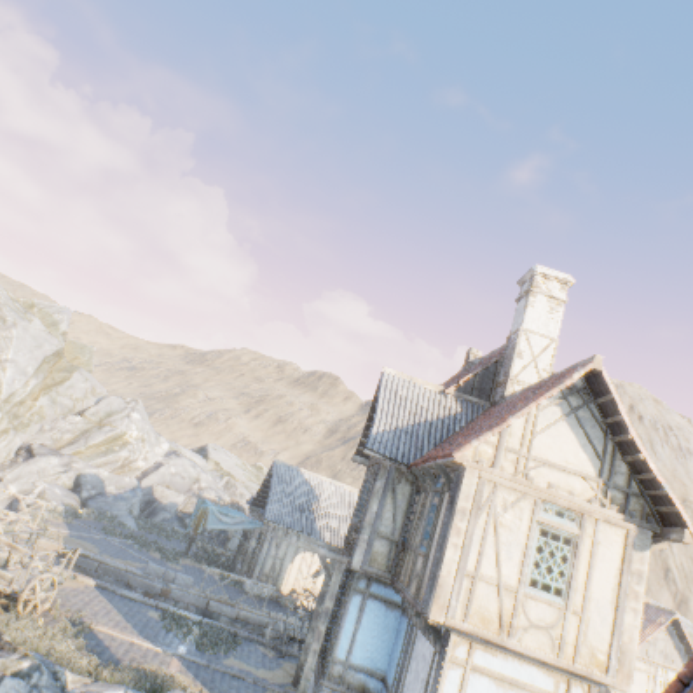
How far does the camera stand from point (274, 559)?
3013 cm

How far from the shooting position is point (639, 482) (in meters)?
12.5

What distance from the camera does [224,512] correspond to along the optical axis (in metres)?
30.1

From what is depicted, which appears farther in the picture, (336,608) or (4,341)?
(4,341)

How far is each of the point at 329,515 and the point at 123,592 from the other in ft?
43.3

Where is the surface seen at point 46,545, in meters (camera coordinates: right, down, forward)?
(-12.44, 8.11, 23.94)

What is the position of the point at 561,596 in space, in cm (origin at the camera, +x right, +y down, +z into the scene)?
(429, 492, 1182)

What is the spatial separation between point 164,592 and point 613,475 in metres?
19.2

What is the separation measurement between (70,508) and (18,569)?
17092mm

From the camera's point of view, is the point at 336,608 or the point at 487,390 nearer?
the point at 336,608

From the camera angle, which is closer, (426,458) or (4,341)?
(426,458)

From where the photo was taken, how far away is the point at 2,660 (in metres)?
12.3

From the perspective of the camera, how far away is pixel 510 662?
38.3ft

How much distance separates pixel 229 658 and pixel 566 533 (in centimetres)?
1198

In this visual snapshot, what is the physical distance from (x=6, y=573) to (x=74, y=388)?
32.1m

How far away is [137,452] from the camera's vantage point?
139ft

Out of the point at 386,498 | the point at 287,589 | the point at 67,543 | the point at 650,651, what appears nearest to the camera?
the point at 386,498

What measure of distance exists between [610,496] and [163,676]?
11071 millimetres

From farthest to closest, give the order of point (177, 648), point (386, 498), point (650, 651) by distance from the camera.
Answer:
point (650, 651)
point (177, 648)
point (386, 498)

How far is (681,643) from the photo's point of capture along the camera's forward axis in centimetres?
3593

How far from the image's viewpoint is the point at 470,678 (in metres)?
11.6

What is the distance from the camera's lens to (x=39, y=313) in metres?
45.1

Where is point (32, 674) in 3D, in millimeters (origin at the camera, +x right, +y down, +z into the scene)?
(-6452, 6653, 12138)
